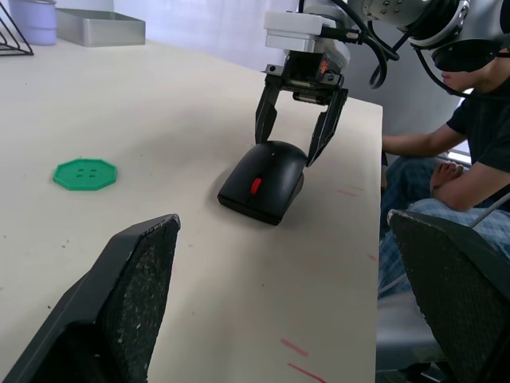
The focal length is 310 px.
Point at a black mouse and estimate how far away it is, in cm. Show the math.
Pixel: (264, 183)
Edges: (239, 162), (293, 198)
Apparent size = sqrt((293 - 239)^2 + (198 - 162)^2) = 65 px
True size ≈ 5.9 cm
Distance from the camera = focal length * true size / apparent size = 310 * 5.9 / 65 = 28.1 cm
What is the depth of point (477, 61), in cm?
32.5
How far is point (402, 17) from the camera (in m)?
0.300
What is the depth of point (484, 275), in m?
0.061
